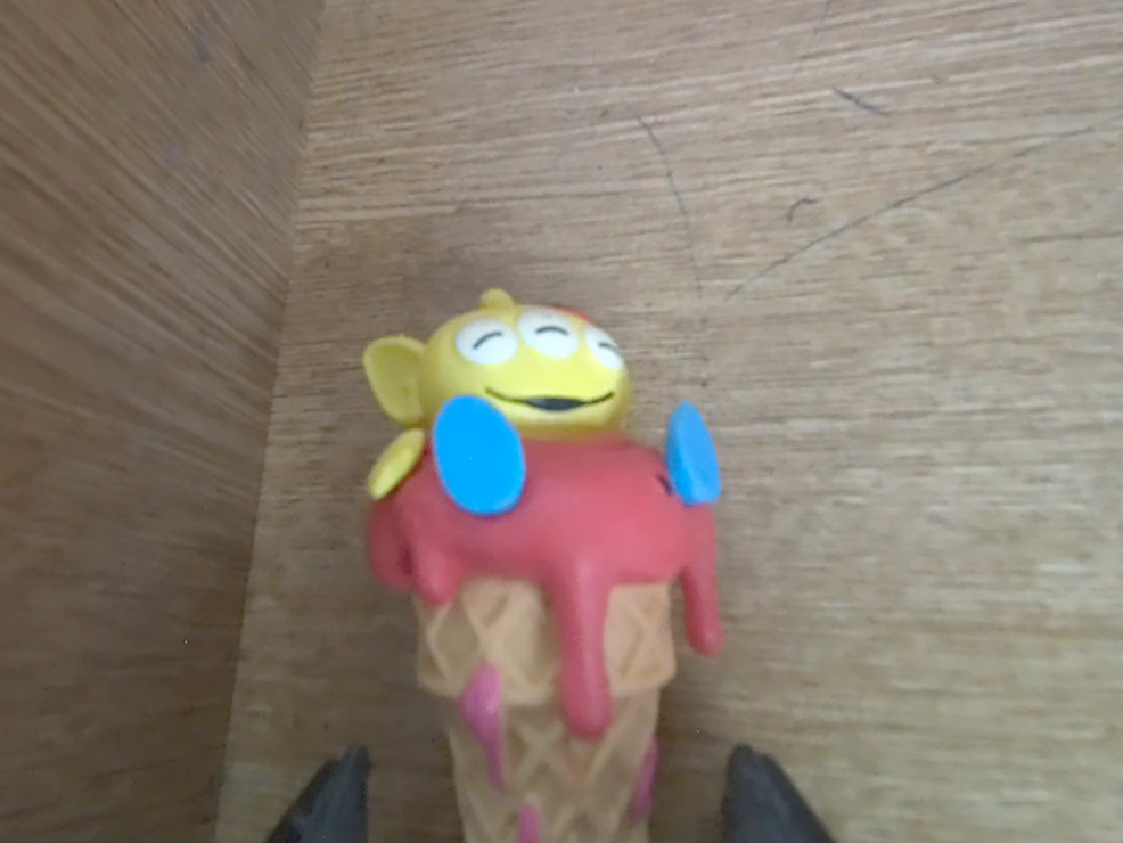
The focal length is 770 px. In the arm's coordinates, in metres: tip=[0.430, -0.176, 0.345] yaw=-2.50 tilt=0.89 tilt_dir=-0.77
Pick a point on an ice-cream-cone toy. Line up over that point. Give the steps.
Ice-cream-cone toy: at (546, 633)
Spot straight below the gripper: (543, 798)
Error right in the image ≈ 0.006 m
Error up in the image ≈ 0.016 m
Image right, in the arm's axes = (cos(yaw), sin(yaw)) = (cos(-2.50), sin(-2.50)) = (-0.801, -0.598)
Image up, in the arm's axes = (-sin(yaw), cos(yaw)) = (0.598, -0.801)
Move = error right * image right + error up * image up = 0.006 * (-0.801, -0.598) + 0.016 * (0.598, -0.801) = (0.005, -0.016) m
New position = tip + move = (0.430, -0.176) + (0.005, -0.016) = (0.435, -0.192) m
Length of the move = sqrt(0.005^2 + (-0.016)^2) = 0.017 m
Lined up to begin with (within 0.02 m)? 0.017 < 0.02, so yes
